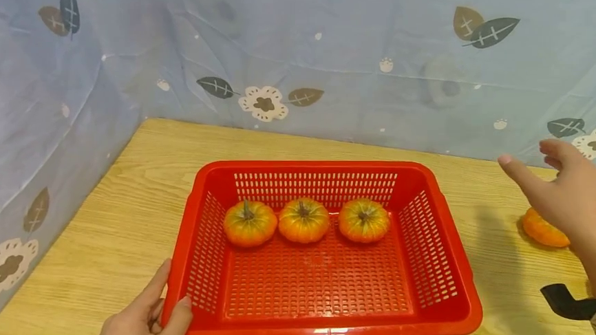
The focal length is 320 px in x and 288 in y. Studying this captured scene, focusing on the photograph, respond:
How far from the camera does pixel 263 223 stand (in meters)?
0.47

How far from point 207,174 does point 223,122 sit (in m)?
0.24

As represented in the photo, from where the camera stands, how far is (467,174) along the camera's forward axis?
60.0 cm

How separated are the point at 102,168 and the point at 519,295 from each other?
2.329 ft

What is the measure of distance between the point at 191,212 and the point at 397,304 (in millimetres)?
315

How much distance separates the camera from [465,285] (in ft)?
1.16

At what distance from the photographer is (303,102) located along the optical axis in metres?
0.60

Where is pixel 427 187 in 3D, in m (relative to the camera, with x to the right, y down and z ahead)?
(0.187, 0.031, 0.451)

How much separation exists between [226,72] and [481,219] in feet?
1.73

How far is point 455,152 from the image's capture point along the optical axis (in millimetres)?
631

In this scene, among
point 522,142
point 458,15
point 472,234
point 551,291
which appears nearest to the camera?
point 551,291

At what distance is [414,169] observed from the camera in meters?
0.46

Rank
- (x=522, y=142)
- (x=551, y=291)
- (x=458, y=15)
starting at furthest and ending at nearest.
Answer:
(x=522, y=142), (x=458, y=15), (x=551, y=291)

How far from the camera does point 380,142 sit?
25.46 inches

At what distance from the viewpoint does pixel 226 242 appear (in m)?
0.48

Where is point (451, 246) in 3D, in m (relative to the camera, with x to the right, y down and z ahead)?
(0.192, 0.109, 0.385)

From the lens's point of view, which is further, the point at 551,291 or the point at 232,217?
the point at 232,217

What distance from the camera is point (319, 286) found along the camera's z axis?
0.45 metres

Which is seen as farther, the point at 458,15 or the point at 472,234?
the point at 472,234

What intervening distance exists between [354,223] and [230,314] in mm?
220

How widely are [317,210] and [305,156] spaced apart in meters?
0.18

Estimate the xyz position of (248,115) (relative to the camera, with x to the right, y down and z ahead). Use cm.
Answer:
(-9.6, -11.3, 64.6)
